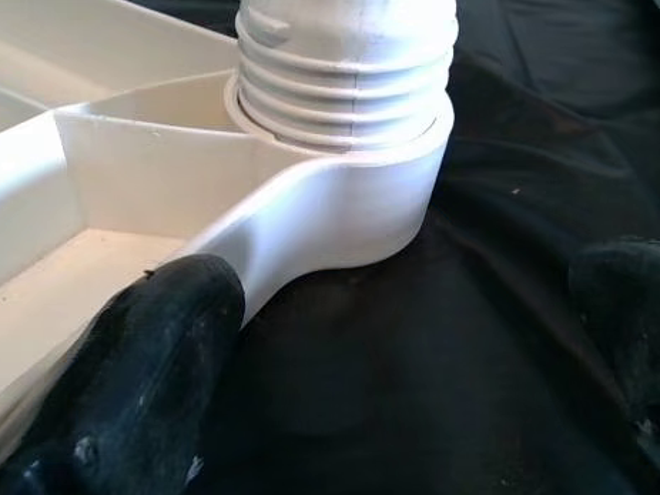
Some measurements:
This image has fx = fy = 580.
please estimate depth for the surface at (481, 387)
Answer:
Somewhere near 12.2 centimeters.
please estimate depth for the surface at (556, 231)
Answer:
Somewhere near 15.1 centimeters.
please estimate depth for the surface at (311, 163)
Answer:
Somewhere near 12.3 centimeters.
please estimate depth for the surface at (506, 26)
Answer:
Somewhere near 28.2 centimeters.
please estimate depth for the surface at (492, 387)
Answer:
Somewhere near 12.2 centimeters.
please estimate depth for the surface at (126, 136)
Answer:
Somewhere near 13.8 centimeters.
